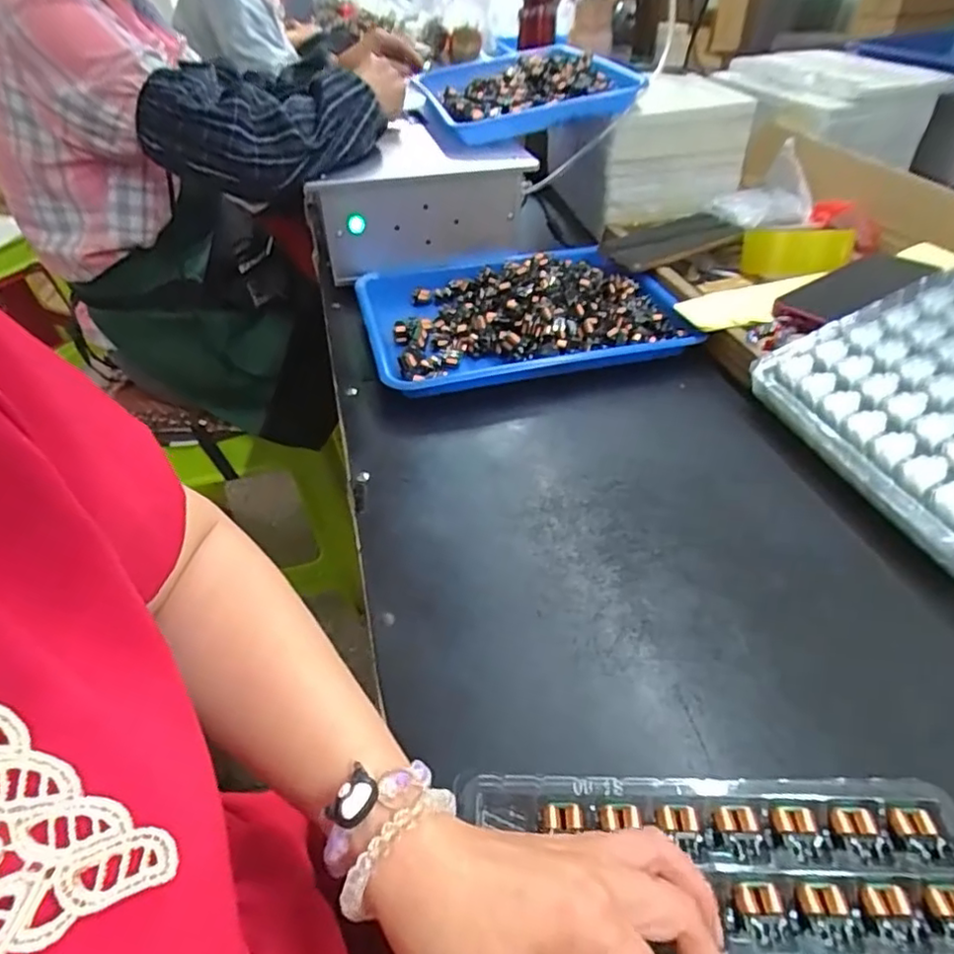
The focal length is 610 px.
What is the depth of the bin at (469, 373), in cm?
67.1
